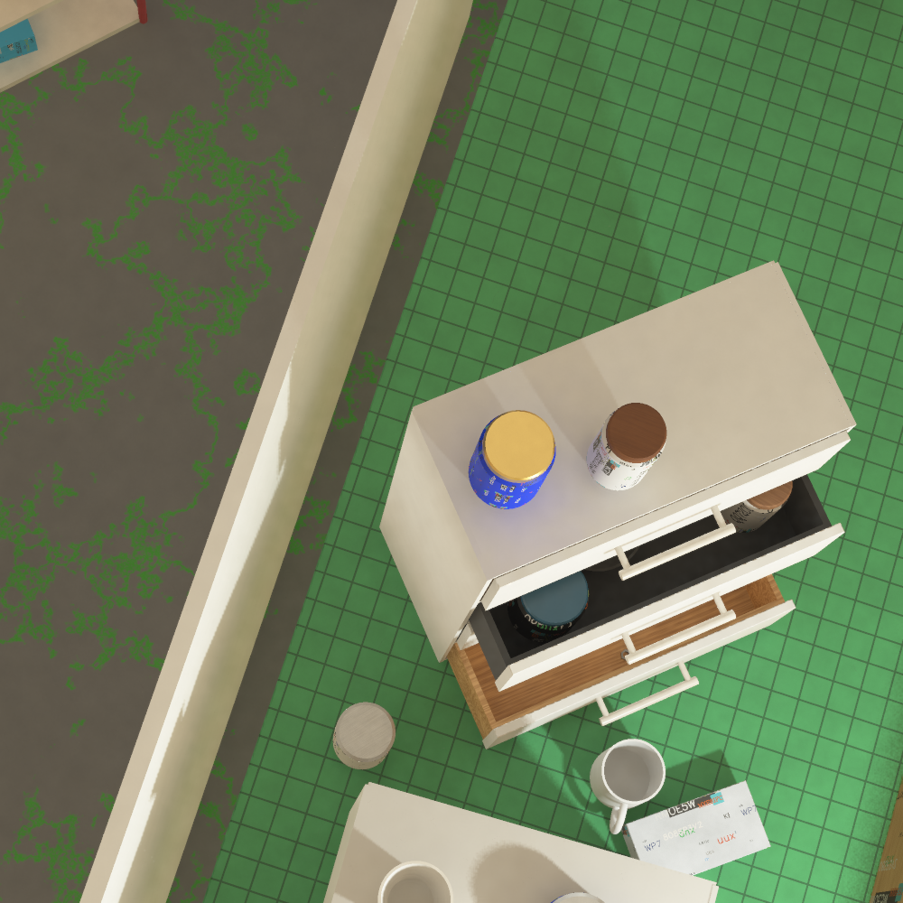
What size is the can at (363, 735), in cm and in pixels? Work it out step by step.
Real span ≈ 7.2 cm
Edge pixels: (337, 725), (391, 747)
Apparent span = √((391 − 337)² + (747 − 725)²) = 58 px
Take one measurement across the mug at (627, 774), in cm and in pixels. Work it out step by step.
Real span ≈ 9.7 cm
Edge pixels: (601, 801), (654, 747)
Apparent span = √((654 − 601)² + (801 − 747)²) = 76 px
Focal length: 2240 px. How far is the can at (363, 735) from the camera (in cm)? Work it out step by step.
Distance from the camera = focal length × real span ÷ apparent span = 2240 × 7.2 ÷ 58 = 278.1 cm
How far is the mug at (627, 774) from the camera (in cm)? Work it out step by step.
Distance from the camera = focal length × real span ÷ apparent span = 2240 × 9.7 ÷ 76 = 285.9 cm
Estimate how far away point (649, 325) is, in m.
2.382
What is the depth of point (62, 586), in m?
3.588
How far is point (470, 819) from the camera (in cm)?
244.5
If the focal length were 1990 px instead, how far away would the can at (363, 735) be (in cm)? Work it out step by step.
Distance from the camera = focal length × real span ÷ apparent span = 1990 × 7.2 ÷ 58 = 247.0 cm
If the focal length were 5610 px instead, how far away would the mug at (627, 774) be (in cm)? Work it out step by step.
Distance from the camera = focal length × real span ÷ apparent span = 5610 × 9.7 ÷ 76 = 716.0 cm
